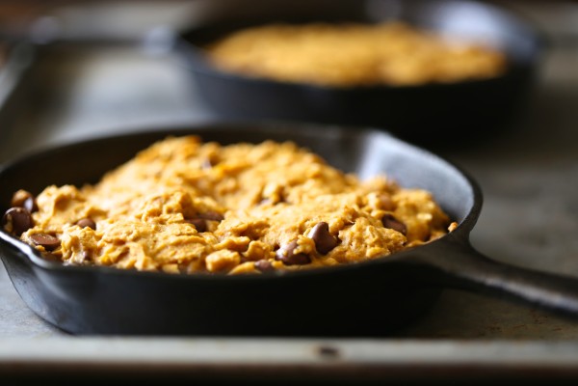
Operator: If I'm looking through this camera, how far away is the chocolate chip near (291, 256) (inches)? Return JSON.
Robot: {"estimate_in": 13.8}
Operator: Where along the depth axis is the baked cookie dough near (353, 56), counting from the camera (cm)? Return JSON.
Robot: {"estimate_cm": 57.8}
